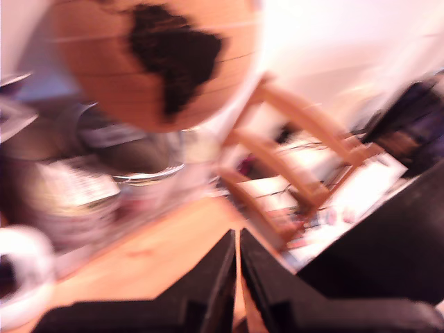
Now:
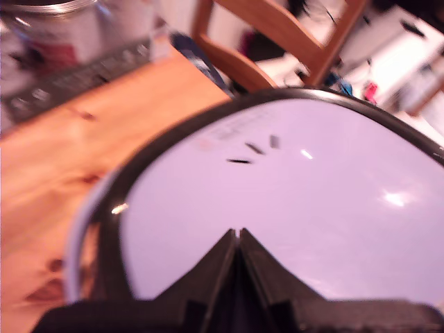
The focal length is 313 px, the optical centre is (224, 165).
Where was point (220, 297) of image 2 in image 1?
on the gripper
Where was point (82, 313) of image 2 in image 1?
on the gripper
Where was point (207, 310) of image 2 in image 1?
on the gripper
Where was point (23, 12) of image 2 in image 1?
[134, 178]
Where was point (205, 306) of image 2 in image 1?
on the gripper
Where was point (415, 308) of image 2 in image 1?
on the gripper
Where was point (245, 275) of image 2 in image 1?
on the gripper
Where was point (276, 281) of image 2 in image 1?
on the gripper
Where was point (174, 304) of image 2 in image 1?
on the gripper
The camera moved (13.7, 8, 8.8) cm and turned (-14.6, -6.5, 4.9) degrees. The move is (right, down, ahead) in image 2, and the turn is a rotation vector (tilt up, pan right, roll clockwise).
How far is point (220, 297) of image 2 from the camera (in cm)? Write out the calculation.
Same point in image 1: it moves with the camera, so can't triangulate
Depth ≈ 8.9 cm
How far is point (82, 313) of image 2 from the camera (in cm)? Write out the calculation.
Same point in image 1: it moves with the camera, so can't triangulate
Depth ≈ 5.6 cm
